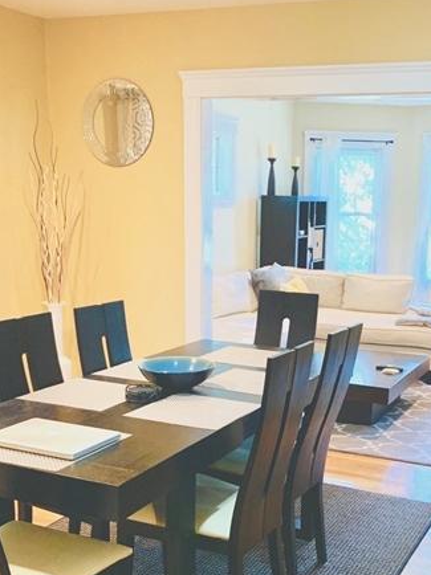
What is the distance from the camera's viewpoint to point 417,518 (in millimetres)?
3624

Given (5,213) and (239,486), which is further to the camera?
(5,213)

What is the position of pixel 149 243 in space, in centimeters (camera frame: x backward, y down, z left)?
(-503, -28, 42)

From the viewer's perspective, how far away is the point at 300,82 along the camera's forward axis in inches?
174

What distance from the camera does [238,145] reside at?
7967 millimetres

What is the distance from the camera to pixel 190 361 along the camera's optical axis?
10.4 feet

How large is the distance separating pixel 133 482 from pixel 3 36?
3.60 metres

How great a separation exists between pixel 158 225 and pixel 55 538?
2886 mm

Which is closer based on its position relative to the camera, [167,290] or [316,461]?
[316,461]

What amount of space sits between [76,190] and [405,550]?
316 cm

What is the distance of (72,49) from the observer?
5.14m

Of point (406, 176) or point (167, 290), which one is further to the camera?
point (406, 176)

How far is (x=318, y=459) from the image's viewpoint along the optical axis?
10.1ft

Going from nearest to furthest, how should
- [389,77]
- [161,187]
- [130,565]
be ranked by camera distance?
[130,565] < [389,77] < [161,187]

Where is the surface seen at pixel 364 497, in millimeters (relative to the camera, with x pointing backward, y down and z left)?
(-3900, 1095, -774)

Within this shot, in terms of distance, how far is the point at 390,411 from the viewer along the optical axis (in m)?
5.59

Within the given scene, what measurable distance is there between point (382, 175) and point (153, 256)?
4.74m

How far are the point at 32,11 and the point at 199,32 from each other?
1.05m

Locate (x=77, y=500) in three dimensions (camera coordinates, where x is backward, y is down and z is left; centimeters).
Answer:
(-206, 57, 37)

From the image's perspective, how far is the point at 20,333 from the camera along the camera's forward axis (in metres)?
3.15

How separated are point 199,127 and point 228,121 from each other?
3.01 m

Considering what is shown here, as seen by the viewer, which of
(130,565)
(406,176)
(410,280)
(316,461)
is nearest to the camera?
(130,565)

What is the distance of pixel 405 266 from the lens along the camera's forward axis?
351 inches
